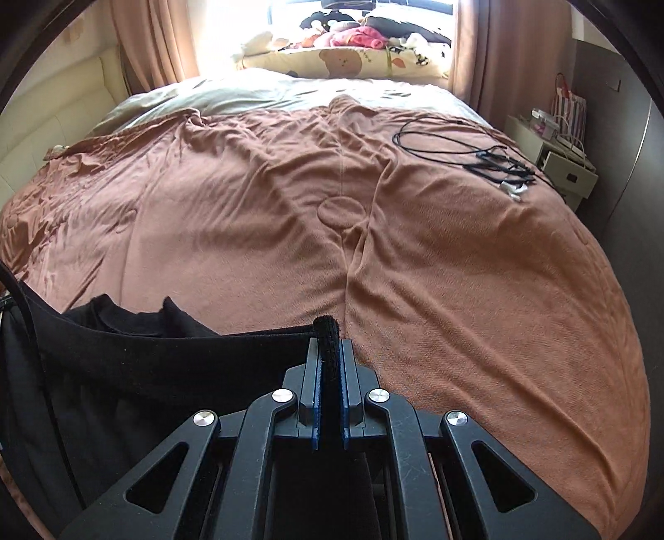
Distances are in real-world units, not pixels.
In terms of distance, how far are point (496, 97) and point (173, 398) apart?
1.539 meters

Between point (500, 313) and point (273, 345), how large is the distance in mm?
182

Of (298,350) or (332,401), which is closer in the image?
(332,401)

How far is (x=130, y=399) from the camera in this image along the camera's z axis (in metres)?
0.134

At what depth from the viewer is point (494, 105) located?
2.951ft

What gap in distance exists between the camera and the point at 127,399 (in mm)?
134

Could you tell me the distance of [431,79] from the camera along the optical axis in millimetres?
1000

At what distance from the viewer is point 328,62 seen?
3.357ft

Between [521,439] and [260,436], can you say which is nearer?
[260,436]

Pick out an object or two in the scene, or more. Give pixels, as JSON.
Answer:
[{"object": "white bedside cabinet", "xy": [560, 162]}]

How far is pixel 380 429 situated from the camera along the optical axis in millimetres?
66

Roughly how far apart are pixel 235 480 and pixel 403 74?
1.530 metres

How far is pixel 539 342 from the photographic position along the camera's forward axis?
0.561 feet

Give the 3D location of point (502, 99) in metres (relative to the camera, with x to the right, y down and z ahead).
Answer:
(0.858, -0.908, 0.861)

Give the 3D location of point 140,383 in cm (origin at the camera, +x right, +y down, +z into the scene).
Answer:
(-13.5, 7.3, 13.9)

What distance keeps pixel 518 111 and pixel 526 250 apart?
1.317m

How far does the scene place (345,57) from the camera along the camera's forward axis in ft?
3.267
